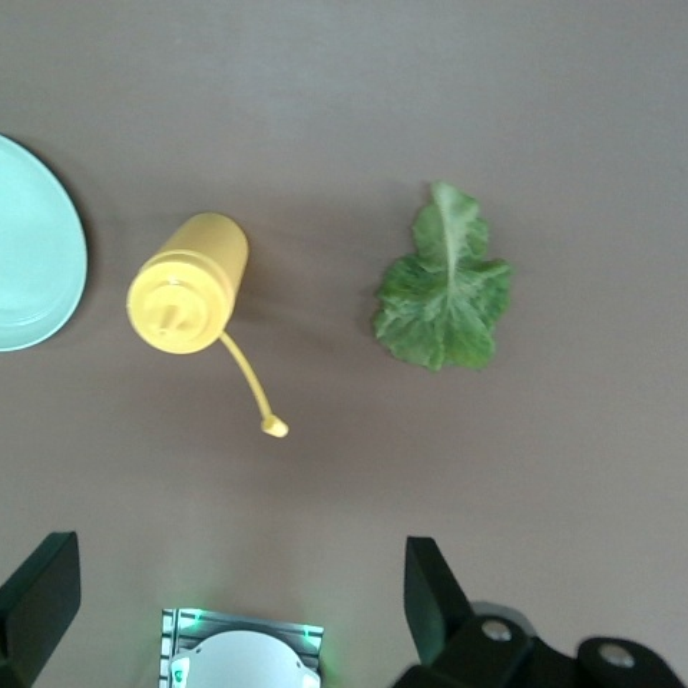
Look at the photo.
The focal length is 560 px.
<question>If the green lettuce leaf were shoved sideways into the yellow squeeze bottle located at <181, 300>, which side of the green lettuce leaf would take the hit, left or right, as the camera sees it?</question>
<answer>left</answer>
<question>Sideways bump of the yellow squeeze bottle located at <181, 300> with the gripper: leading edge is left or right, camera view?</question>
<answer>left</answer>
